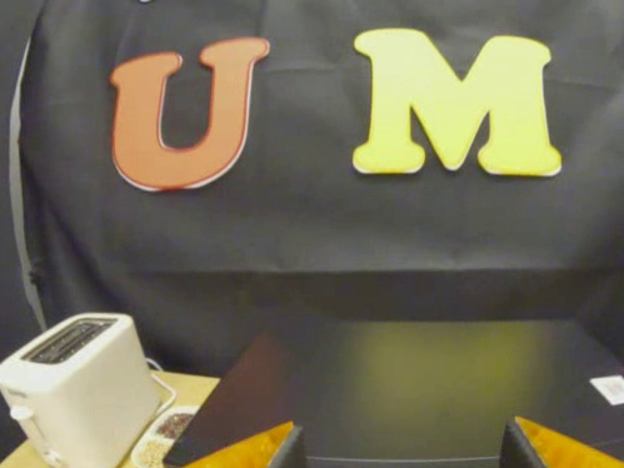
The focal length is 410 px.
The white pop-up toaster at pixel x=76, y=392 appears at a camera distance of 357 millimeters.
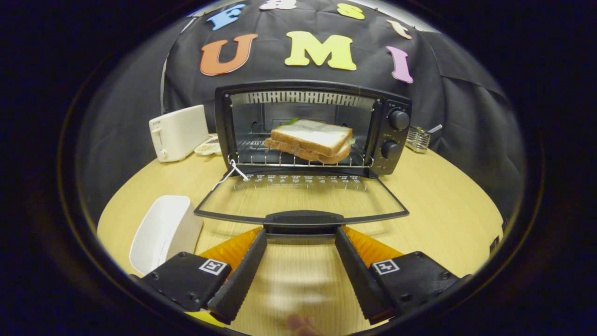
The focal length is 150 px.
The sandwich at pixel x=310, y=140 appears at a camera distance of 207 millimeters.
